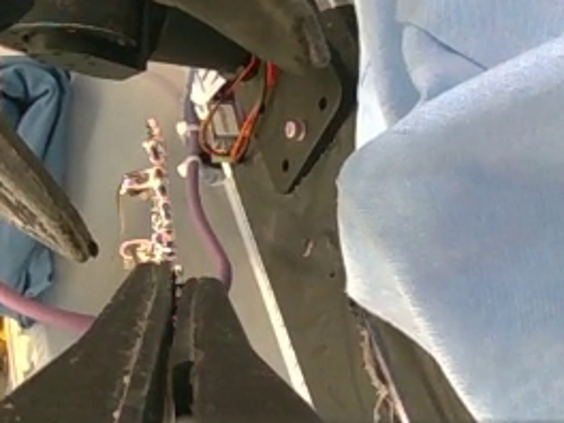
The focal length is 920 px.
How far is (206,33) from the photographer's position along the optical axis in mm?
438

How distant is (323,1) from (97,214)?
0.33 m

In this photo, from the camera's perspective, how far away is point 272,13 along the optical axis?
161 mm

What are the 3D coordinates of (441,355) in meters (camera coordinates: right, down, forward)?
(0.030, 0.028, 0.181)

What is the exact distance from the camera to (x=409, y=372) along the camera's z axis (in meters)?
0.36

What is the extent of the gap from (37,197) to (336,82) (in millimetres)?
278

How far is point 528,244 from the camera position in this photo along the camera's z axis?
17.6cm

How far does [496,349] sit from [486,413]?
14 millimetres

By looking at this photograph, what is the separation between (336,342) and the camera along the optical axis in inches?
15.87

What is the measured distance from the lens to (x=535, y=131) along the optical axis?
0.494 ft

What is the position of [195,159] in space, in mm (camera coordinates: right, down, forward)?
(-52, -31, 538)

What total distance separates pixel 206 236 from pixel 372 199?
340mm

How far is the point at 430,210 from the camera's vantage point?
0.17 metres

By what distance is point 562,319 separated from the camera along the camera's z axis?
7.16 inches

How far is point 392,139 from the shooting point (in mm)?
157

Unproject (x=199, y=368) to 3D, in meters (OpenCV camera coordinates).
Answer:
(-0.009, 0.017, 0.098)
